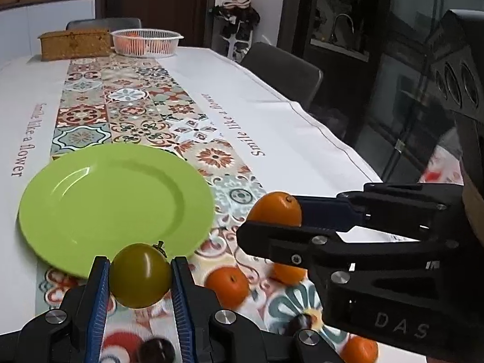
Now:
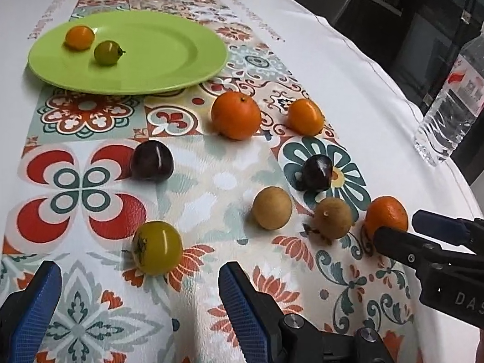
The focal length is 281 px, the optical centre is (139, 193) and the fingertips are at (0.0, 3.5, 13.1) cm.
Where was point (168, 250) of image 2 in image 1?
out of view
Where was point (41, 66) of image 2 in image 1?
[34, 235]
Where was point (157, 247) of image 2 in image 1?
out of view
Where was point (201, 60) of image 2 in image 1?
[188, 217]
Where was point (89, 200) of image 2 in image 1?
out of view
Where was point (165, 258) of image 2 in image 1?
out of view
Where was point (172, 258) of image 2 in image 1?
out of view
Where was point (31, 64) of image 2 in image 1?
[22, 227]
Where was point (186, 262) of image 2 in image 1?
out of view
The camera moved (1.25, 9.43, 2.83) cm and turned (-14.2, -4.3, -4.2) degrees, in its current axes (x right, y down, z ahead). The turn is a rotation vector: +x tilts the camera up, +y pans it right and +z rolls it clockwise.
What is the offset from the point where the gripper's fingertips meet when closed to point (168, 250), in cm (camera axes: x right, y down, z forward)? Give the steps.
Same point in image 1: out of view, so can't triangulate
Estimated depth ≈ 13.7 cm
Right of the camera = (x - centre x) × depth / focal length = (168 - 139) × 13.7 / 281 = 1.4 cm
Down from the camera = (y - centre y) × depth / focal length = (250 - 193) × 13.7 / 281 = 2.8 cm
Offset = (right, down, depth) - fingertips = (1.4, 2.8, 13.7) - (0.0, 3.5, 13.1) = (1.4, -0.7, 0.6) cm
Between the fingers? maybe
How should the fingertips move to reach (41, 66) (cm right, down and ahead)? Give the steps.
Same point in image 1: (34, 235)
Lens distortion: too large to triangulate
Estimated depth ≈ 24.8 cm
Right of the camera ≈ -9.9 cm
Down from the camera ≈ -12.7 cm
Offset = (right, down, depth) - fingertips = (-9.9, -12.7, 24.8) - (0.0, 3.5, 13.1) = (-9.9, -16.2, 11.7) cm
Between the fingers? no
